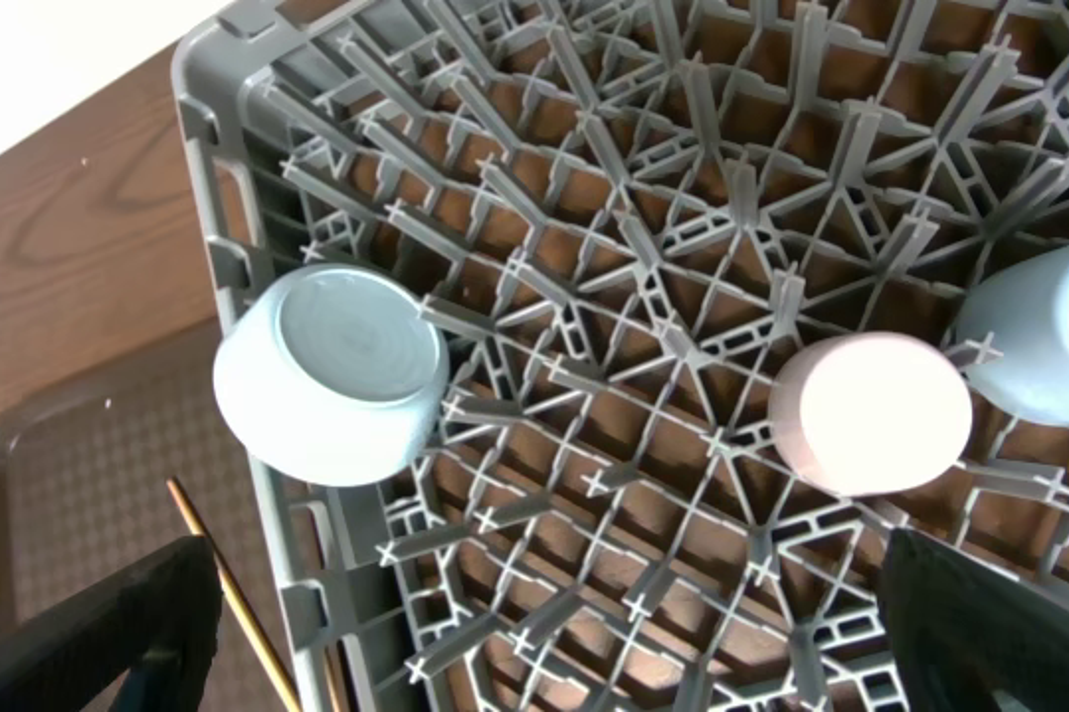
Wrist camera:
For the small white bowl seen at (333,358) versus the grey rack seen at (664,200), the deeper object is the grey rack.
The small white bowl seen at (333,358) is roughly 10.4 cm across.
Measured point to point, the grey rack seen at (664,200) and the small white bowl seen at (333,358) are 20.0 cm apart.
